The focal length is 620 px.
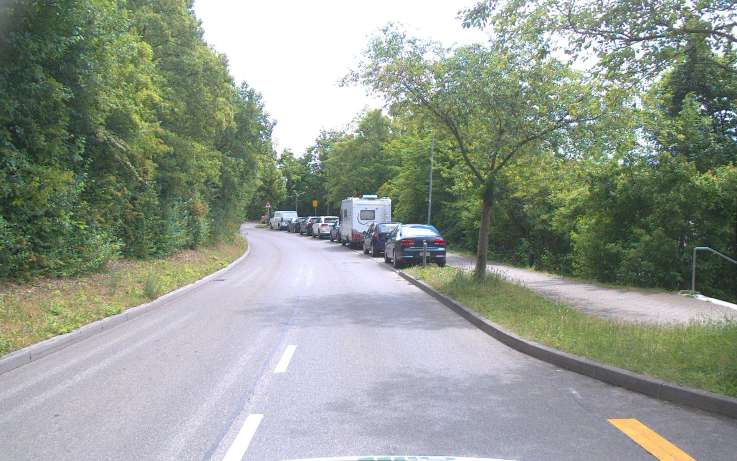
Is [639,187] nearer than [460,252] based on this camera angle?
Yes

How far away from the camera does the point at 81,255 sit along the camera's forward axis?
13.0 meters

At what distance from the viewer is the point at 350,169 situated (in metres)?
60.4

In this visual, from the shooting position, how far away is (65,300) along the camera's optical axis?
1009 cm

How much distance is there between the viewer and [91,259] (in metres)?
13.0

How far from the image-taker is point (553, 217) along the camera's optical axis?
71.1ft

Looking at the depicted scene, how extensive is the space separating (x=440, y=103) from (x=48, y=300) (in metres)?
7.79

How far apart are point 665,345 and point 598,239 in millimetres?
9577

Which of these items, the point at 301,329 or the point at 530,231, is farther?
the point at 530,231

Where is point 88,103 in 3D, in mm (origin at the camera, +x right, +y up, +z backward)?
(-5488, 2256, -11886)

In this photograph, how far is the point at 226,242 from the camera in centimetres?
3269

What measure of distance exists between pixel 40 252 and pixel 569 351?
950 cm

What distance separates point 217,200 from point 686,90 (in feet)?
67.5

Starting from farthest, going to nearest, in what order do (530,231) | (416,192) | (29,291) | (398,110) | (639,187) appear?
(416,192)
(530,231)
(639,187)
(398,110)
(29,291)

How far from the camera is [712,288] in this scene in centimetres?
1446

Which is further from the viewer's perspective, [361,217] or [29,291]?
[361,217]

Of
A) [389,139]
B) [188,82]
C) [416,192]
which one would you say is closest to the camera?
[188,82]

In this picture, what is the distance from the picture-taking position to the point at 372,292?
14.4 m

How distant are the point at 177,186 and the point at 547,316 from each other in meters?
13.1

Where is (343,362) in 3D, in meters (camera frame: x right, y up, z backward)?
(-0.35, -1.47, -7.10)

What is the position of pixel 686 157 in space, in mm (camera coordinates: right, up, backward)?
(7433, 1572, -14755)

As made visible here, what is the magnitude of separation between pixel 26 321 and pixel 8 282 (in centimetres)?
281

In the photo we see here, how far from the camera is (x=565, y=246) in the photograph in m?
22.3
